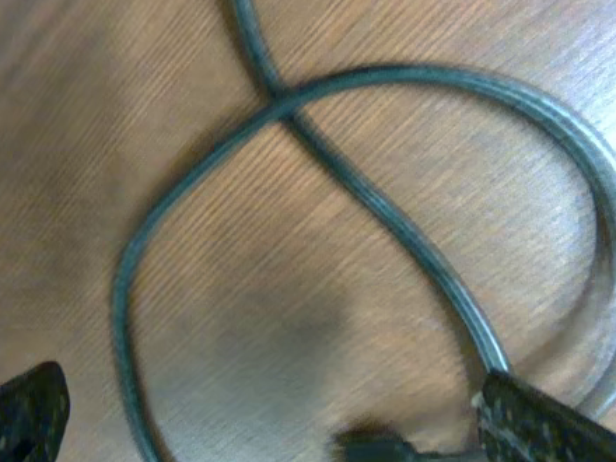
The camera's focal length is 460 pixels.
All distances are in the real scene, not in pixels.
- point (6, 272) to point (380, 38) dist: 6.2 inches
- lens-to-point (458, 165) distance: 5.3 inches
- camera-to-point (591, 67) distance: 4.9 inches
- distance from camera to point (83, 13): 5.6 inches
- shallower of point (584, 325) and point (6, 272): point (584, 325)
